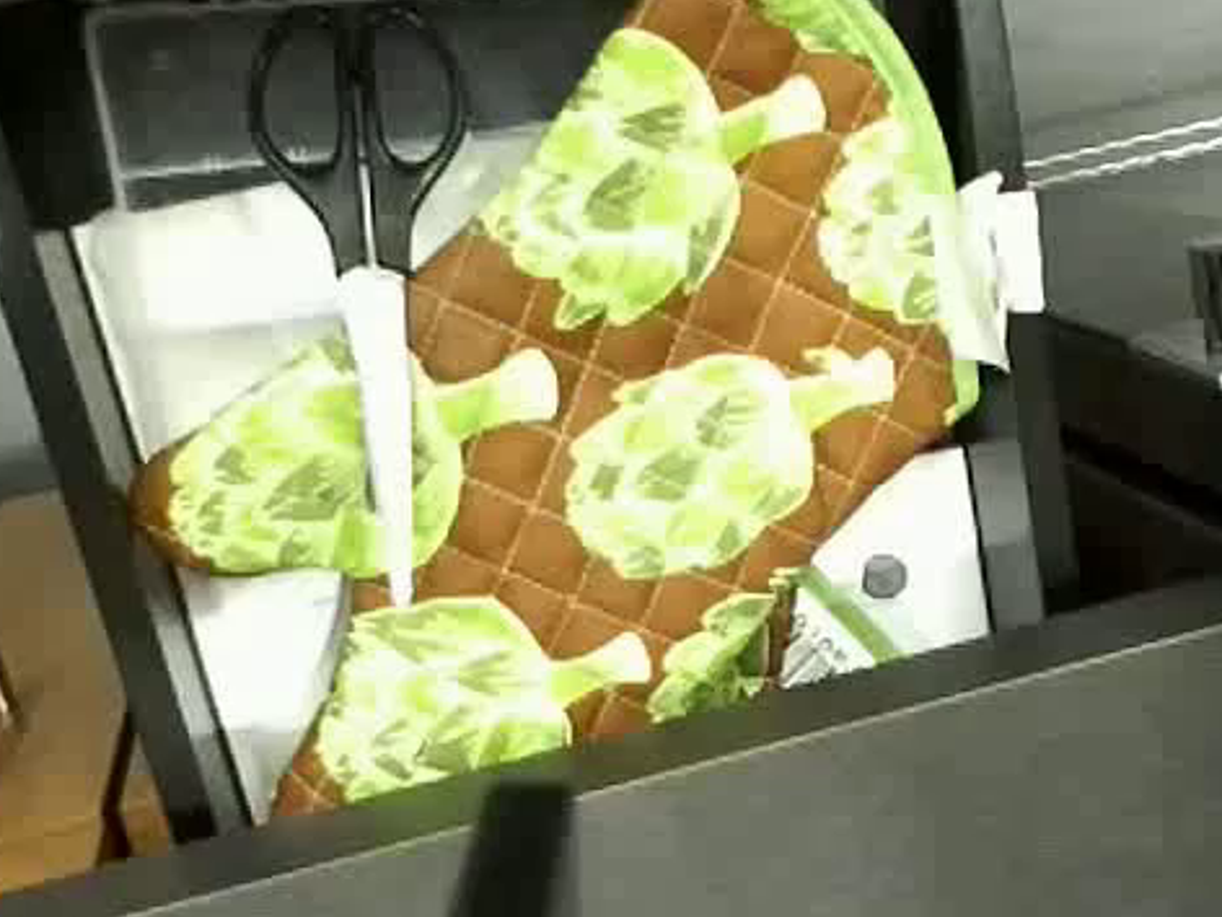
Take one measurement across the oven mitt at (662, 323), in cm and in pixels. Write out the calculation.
True span ≈ 26.5 cm
Endpoints: (283, 782), (896, 42)
Span in pixels = √((896 − 283)² + (782 − 42)²) = 961 px
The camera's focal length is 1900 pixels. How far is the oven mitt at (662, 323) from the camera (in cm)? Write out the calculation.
Depth = focal length × true span / span in pixels = 1900 × 26.5 / 961 = 52.4 cm
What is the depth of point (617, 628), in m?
0.538
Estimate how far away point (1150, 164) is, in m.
1.035
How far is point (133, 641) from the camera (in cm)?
52.1
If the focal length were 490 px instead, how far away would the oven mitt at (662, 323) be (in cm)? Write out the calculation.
Depth = focal length × true span / span in pixels = 490 × 26.5 / 961 = 13.5 cm
